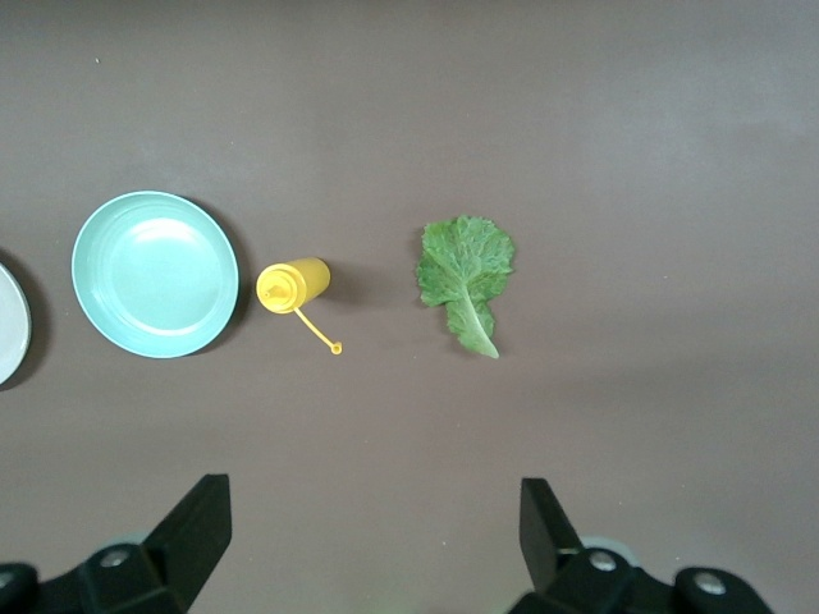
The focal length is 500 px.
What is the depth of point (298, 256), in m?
0.603
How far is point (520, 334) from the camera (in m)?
0.618
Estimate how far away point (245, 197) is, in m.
0.592
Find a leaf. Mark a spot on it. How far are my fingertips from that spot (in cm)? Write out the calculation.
Where the fingertips would meet: pixel (379, 489), depth ≈ 16.4 cm
Leaf: pixel (465, 265), depth ≈ 58.5 cm
Forward = object depth - fingertip depth = 58.5 - 16.4 = 42.1 cm
Right of the fingertips ≈ 7.3 cm
Down from the fingertips ≈ -11.1 cm
Distance = sqrt(forward^2 + right^2 + down^2) = sqrt(42.1^2 + 7.3^2 + (-11.1)^2) = 44.1 cm
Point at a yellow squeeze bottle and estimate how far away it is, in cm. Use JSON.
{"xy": [288, 284], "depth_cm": 45.7}
